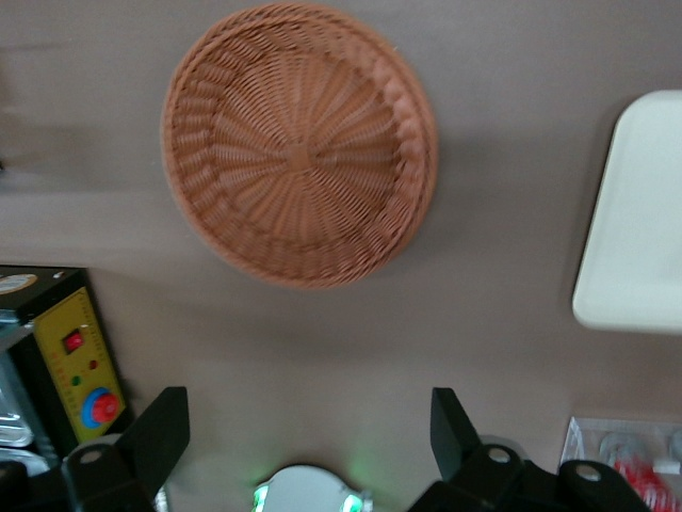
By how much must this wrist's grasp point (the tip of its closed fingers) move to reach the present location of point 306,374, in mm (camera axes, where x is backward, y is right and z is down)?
(-458, -44, 118)

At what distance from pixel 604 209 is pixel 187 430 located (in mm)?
474

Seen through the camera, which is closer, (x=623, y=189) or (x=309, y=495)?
(x=623, y=189)

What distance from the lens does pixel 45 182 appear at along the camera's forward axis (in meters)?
0.55

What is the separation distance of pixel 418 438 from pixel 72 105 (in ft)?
2.17

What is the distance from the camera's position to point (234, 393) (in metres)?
0.66

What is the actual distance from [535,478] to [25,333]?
0.58m

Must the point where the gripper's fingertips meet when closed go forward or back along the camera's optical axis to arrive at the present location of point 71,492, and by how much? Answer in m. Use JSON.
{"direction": "back", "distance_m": 0.070}

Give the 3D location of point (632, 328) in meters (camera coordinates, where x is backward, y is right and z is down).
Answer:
(-0.509, 0.357, 0.082)

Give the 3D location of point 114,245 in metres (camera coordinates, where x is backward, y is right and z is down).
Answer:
(-0.576, -0.321, -0.022)

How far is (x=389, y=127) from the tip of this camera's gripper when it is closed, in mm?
348

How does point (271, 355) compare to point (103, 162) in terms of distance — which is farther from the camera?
point (271, 355)

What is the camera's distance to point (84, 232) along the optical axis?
57.3cm

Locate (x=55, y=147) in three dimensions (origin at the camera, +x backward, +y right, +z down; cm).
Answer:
(-52.6, -36.9, -14.6)

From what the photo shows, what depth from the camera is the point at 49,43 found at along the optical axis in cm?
47.2

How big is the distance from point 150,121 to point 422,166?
1.074ft

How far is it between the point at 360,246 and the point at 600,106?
0.29m

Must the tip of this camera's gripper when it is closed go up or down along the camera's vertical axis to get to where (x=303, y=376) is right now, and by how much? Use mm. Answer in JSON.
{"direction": "down", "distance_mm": 120}

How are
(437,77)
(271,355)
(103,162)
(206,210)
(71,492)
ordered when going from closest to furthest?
(71,492), (437,77), (206,210), (103,162), (271,355)

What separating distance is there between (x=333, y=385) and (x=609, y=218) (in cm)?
42.4

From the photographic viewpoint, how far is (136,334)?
0.64 meters

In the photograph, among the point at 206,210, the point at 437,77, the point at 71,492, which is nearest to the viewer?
the point at 71,492

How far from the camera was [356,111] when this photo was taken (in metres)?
0.44

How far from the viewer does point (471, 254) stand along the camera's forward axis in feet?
1.65

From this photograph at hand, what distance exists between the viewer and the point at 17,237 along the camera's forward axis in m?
0.59

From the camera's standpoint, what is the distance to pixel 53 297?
0.54m

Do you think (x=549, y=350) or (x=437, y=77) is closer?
(x=437, y=77)
